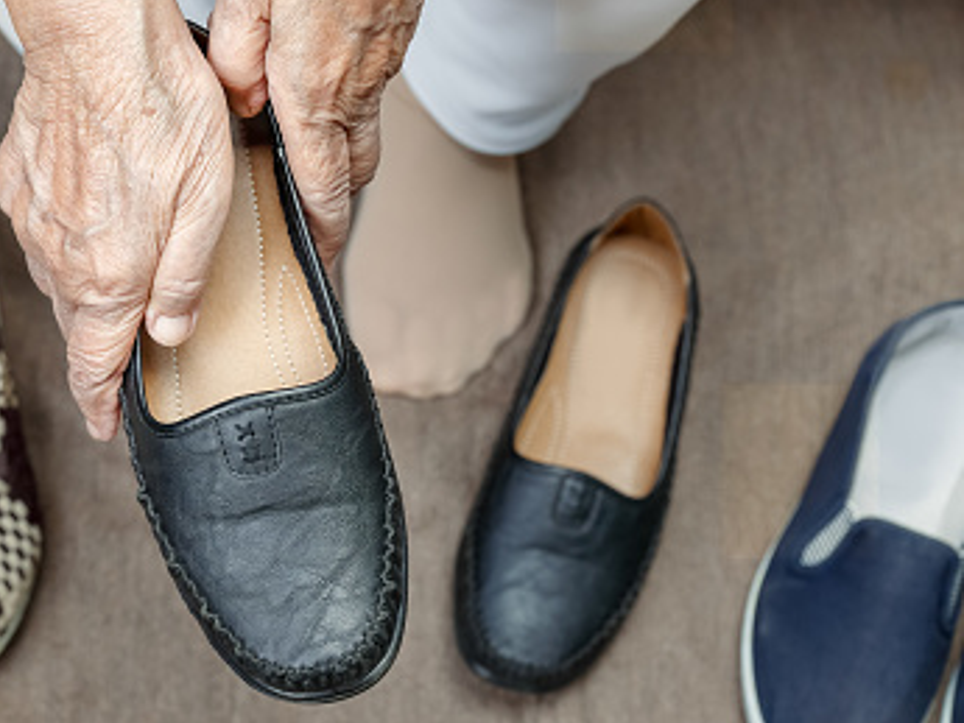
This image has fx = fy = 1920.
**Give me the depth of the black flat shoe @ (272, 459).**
About 69.8 centimeters.

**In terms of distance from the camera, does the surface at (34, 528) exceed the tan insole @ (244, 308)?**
Yep

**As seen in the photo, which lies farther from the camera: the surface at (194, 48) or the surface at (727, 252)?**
the surface at (727, 252)

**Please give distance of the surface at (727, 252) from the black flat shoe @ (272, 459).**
Best guess: 37.4 centimeters.

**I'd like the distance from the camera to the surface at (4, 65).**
That's 100.2 centimeters.

